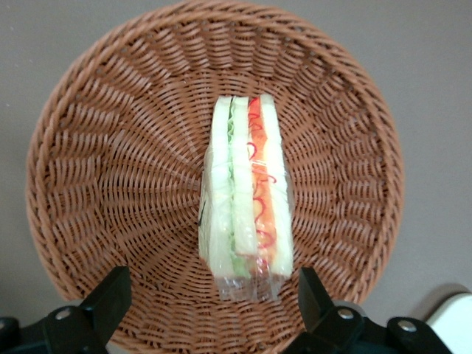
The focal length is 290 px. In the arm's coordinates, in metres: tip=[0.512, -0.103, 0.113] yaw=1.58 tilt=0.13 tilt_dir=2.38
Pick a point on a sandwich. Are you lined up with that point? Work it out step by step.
Sandwich: pixel (245, 193)
Where the gripper would land: (216, 272)
Gap right in the image: about 0.019 m
Gap up in the image: about 0.043 m
Image right, in the arm's axes = (cos(yaw), sin(yaw)) = (cos(1.58), sin(1.58)) = (-0.009, 1.000)
Image up, in the arm's axes = (-sin(yaw), cos(yaw)) = (-1.000, -0.009)
Move = gap right * image right + gap up * image up = 0.019 * (-0.009, 1.000) + 0.043 * (-1.000, -0.009) = (-0.043, 0.019) m
Target = tip + move = (0.512, -0.103) + (-0.043, 0.019) = (0.469, -0.084) m
Length of the move = sqrt((-0.043)^2 + 0.019^2) = 0.047 m
Lined up (within 0.02 m)? 0.047 >= 0.02, so no
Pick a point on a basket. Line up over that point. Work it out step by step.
Basket: pixel (96, 169)
Where the gripper would land: (216, 272)
Gap right in the image: about -0.103 m
Gap up in the image: about 0.056 m
Image right, in the arm's axes = (cos(yaw), sin(yaw)) = (cos(1.58), sin(1.58)) = (-0.009, 1.000)
Image up, in the arm's axes = (-sin(yaw), cos(yaw)) = (-1.000, -0.009)
Move = gap right * image right + gap up * image up = -0.103 * (-0.009, 1.000) + 0.056 * (-1.000, -0.009) = (-0.055, -0.104) m
Target = tip + move = (0.512, -0.103) + (-0.055, -0.104) = (0.457, -0.207) m
Length of the move = sqrt((-0.055)^2 + (-0.104)^2) = 0.118 m
Already lined up (within 0.02 m)? 0.118 >= 0.02, so no
